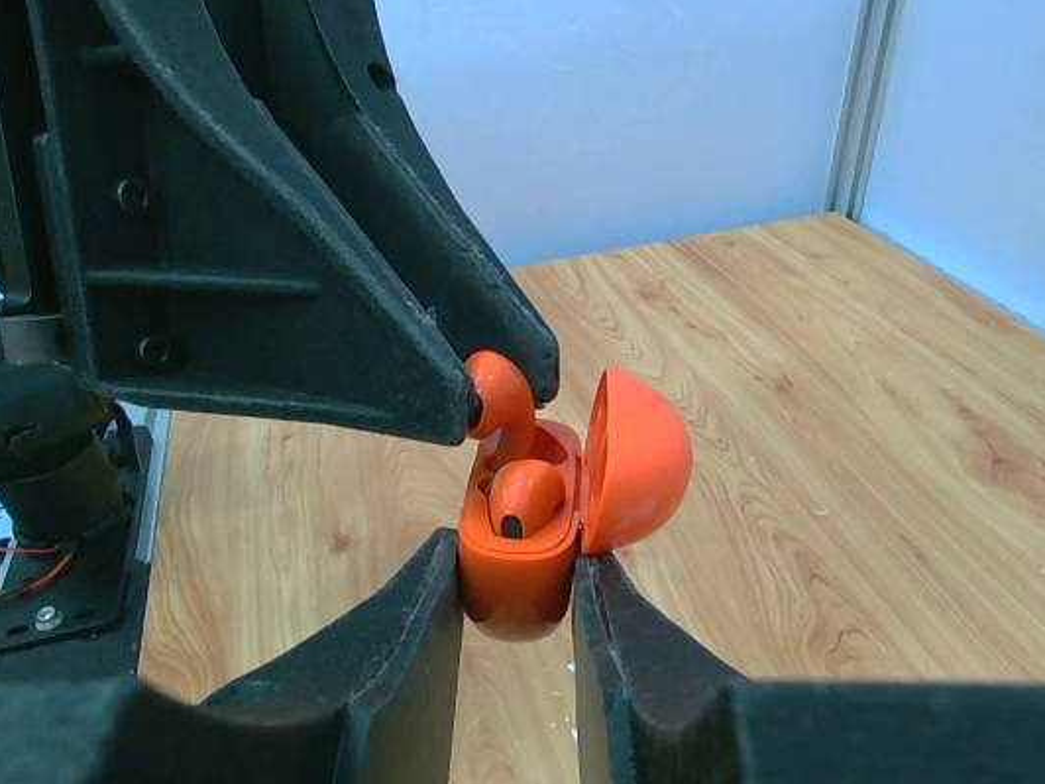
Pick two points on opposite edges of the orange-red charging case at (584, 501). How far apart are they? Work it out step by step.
Real size ≈ 3.7 cm
Opposite edges: (465, 495), (677, 506)
Size in the image = sqrt((677 - 465)^2 + (506 - 495)^2) = 212 px
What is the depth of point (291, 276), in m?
0.13
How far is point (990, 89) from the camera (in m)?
0.67
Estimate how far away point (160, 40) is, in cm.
12.1
